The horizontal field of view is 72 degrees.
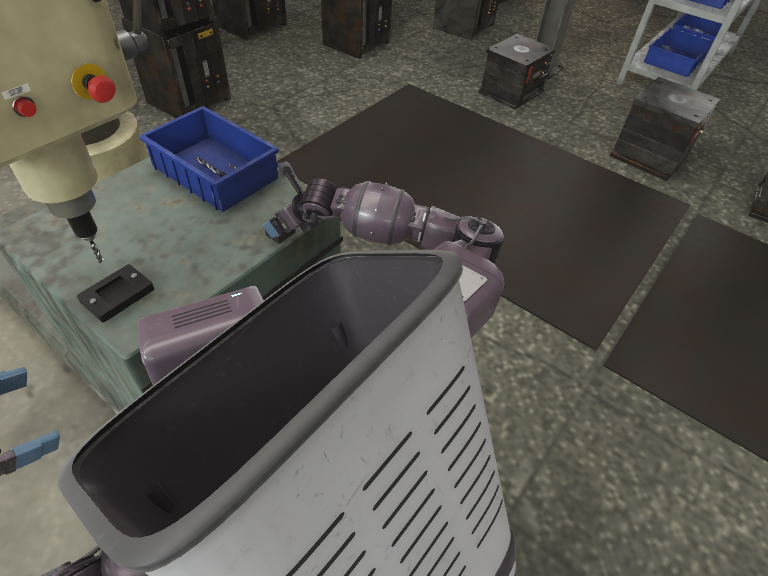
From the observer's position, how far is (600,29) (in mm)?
4378

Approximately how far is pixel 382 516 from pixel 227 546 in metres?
0.139

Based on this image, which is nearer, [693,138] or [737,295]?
[737,295]

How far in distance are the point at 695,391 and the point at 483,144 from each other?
1.763 meters

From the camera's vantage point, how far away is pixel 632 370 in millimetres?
2102

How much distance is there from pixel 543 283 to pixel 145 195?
169.4cm

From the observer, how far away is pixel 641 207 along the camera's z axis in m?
2.804

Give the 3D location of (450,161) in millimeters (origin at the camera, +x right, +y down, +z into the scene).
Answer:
(377, -717, 2994)

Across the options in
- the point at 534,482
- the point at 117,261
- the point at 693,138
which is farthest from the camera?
the point at 693,138

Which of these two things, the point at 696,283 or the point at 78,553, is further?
the point at 696,283

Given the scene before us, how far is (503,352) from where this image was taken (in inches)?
84.16

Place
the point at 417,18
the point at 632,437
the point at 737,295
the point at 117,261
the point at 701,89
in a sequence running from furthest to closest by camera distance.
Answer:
the point at 417,18, the point at 701,89, the point at 737,295, the point at 632,437, the point at 117,261

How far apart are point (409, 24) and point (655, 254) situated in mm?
2810

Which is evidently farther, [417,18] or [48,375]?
[417,18]

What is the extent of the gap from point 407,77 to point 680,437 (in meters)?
2.795

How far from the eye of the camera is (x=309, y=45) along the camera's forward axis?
153.60 inches

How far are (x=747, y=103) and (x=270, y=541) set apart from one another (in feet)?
14.571

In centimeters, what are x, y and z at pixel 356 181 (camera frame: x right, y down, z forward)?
(-14.7, -57.0, 282.6)

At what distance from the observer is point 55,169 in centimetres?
86.9

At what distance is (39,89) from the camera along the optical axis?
29.55 inches

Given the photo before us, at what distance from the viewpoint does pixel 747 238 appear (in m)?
2.679

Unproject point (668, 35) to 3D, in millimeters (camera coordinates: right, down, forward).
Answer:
(2053, -1822, 3812)

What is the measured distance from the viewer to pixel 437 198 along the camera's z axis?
2765 millimetres
